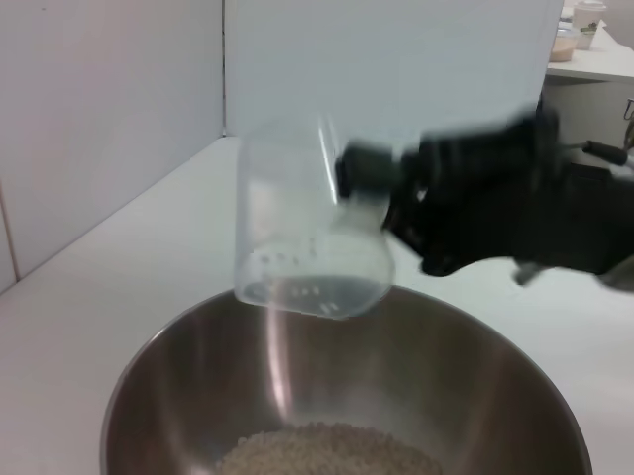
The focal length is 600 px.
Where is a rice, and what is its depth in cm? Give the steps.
Location: (327, 451)
Opposite edges: (233, 449), (416, 449)
Size in pixels = 416 - 233 = 183 px
Real size ≈ 11.0 cm
Depth = focal length · real size / size in pixels = 600 · 11.0 / 183 = 36.1 cm
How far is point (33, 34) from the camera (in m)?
0.461
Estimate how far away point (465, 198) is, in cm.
31.4
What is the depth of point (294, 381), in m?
0.383
